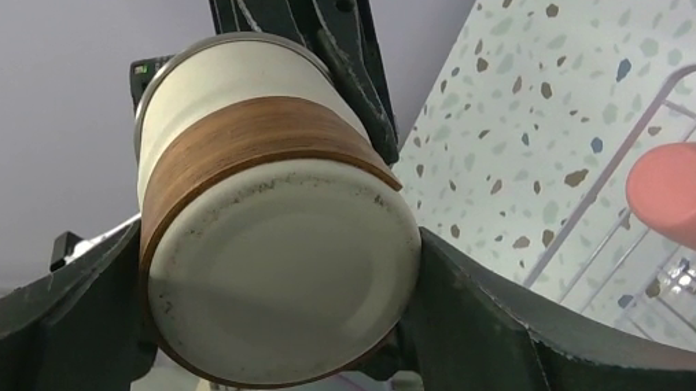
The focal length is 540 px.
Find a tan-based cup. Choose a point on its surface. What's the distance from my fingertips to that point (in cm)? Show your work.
Where the fingertips would meet: at (278, 236), depth ≈ 14.9 cm
Tan-based cup: at (280, 246), depth ≈ 11.1 cm
Ahead = object depth − fingertip depth = 11.1 − 14.9 = -3.8 cm
Right of the fingertips ≈ 0.1 cm
Down from the fingertips ≈ -0.3 cm
Distance = √(ahead² + right² + down²) = √((-3.8)² + 0.1² + (-0.3)²) = 3.8 cm
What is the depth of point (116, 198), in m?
0.767
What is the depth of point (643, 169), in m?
0.336
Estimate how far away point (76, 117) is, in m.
0.691
